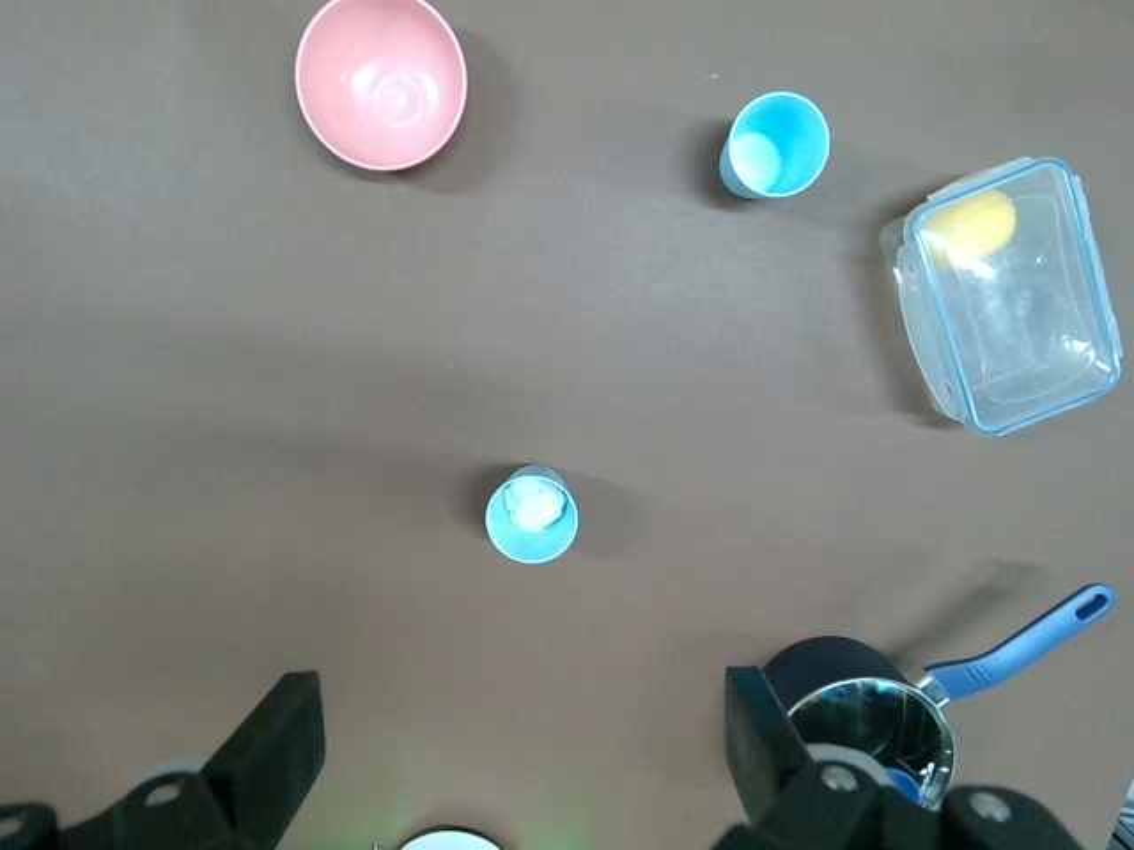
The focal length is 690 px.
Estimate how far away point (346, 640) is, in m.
0.681
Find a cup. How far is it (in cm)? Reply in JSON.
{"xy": [773, 158], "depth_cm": 58.6}
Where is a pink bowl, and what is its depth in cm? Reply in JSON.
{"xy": [380, 62], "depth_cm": 56.1}
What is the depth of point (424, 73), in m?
0.563
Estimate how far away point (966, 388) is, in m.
0.564
